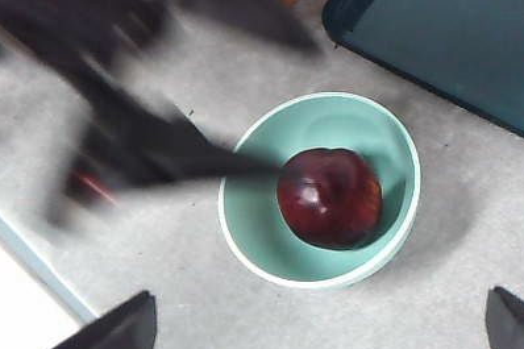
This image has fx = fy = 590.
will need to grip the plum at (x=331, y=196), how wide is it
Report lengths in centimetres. I'd say 6.2 cm.
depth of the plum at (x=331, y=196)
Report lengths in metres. Estimated at 0.323 m.
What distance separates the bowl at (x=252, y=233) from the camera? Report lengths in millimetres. Looks like 360 mm.
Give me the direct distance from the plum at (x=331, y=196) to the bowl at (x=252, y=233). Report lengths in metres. Close to 0.065 m.
